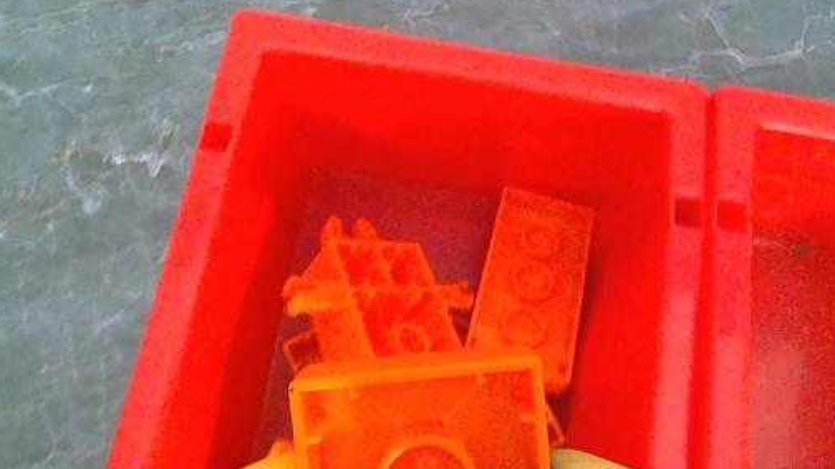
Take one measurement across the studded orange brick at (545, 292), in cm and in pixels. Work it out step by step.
Real span: about 3.1 cm
Edge pixels: (480, 280), (581, 300)
Apparent span = sqrt((581 - 480)^2 + (300 - 280)^2) = 103 px
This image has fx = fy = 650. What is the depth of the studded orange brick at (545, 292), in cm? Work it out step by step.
Distance = focal length * real span / apparent span = 650 * 3.1 / 103 = 19.6 cm
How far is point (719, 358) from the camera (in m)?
0.141
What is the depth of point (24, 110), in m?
0.236
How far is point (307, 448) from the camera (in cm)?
8.1
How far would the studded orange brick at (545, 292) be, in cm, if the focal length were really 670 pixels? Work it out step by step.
Distance = focal length * real span / apparent span = 670 * 3.1 / 103 = 20.2 cm
